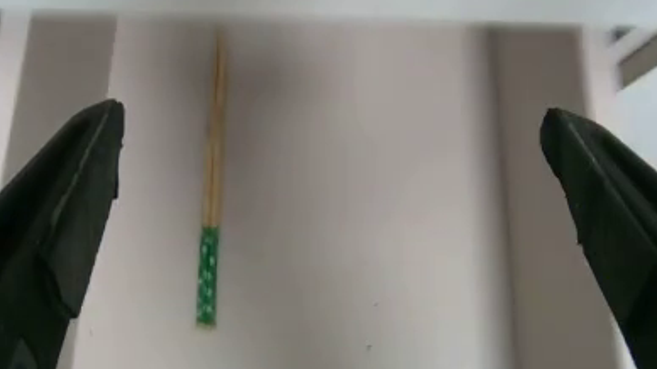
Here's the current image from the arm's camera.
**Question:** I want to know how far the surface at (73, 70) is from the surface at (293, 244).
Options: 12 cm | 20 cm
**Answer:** 20 cm

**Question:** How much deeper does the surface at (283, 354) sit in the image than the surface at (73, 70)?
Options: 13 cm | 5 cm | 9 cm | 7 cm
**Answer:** 7 cm

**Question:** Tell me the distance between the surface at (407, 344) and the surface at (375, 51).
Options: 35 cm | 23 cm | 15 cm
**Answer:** 23 cm

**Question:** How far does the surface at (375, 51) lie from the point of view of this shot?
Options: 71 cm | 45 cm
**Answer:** 45 cm

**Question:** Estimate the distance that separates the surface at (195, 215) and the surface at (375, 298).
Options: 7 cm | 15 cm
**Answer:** 15 cm

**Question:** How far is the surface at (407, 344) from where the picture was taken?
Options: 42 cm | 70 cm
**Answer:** 42 cm

